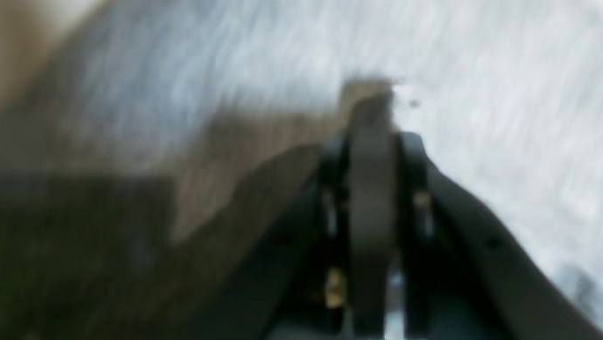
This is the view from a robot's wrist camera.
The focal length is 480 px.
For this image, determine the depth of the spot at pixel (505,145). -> 5.7in.
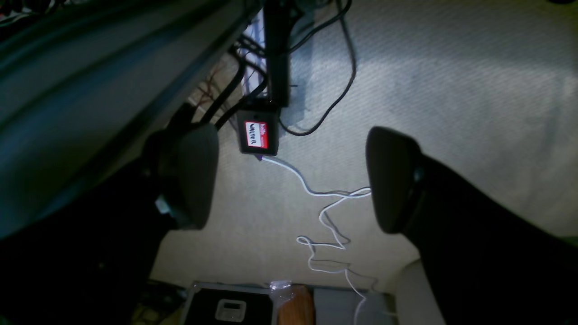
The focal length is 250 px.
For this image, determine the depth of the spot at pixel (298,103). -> 12.9in.
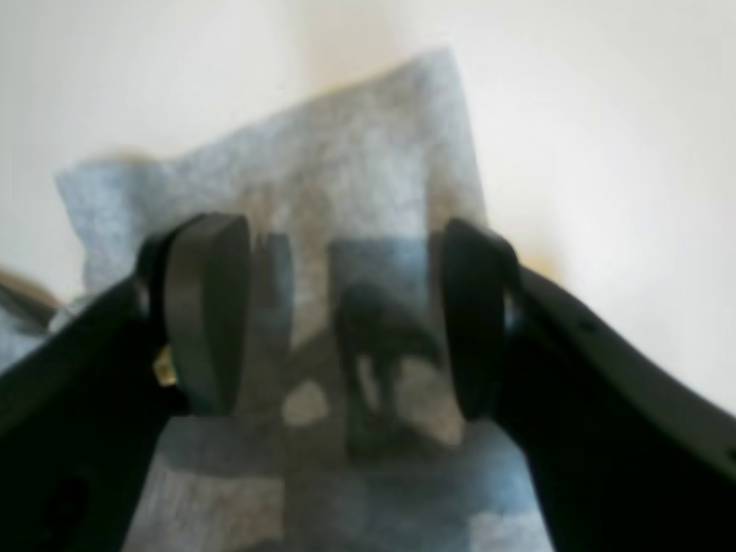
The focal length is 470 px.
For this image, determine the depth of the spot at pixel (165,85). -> 6.3in.
